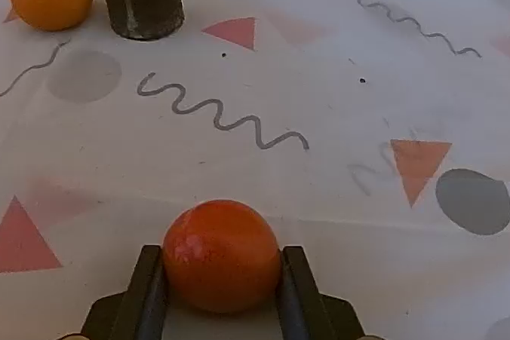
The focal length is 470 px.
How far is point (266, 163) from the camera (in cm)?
15.2
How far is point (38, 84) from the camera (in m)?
0.172
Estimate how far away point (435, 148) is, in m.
0.159
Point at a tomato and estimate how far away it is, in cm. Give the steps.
Location: (220, 255)
Edges: (163, 257), (280, 257)
Apparent size = 280 - 163 = 117 px
Actual size ≈ 2.8 cm
Depth = focal length * actual size / apparent size = 470 * 2.8 / 117 = 11.2 cm
